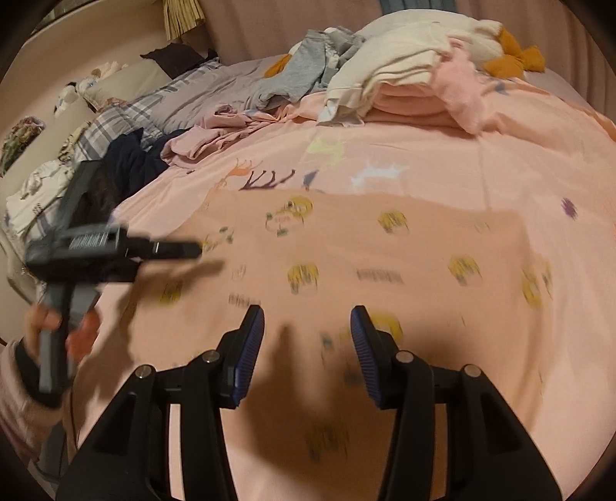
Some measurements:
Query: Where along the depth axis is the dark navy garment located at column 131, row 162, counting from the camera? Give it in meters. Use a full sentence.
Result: The dark navy garment located at column 131, row 162 has a depth from the camera of 0.409 m.
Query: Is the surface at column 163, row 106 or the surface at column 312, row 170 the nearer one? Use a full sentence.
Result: In the depth comparison of the surface at column 163, row 106 and the surface at column 312, row 170, the closer one is the surface at column 312, row 170.
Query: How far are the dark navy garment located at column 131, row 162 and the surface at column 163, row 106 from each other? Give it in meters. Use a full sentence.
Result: The direct distance between the dark navy garment located at column 131, row 162 and the surface at column 163, row 106 works out to 0.418 m.
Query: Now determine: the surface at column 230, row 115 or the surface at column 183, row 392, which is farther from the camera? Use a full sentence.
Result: Between the surface at column 230, row 115 and the surface at column 183, row 392, the object deeper in the scene is the surface at column 230, row 115.
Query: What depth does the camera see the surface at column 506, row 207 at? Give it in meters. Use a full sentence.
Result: The surface at column 506, row 207 sits 0.176 m from the camera.
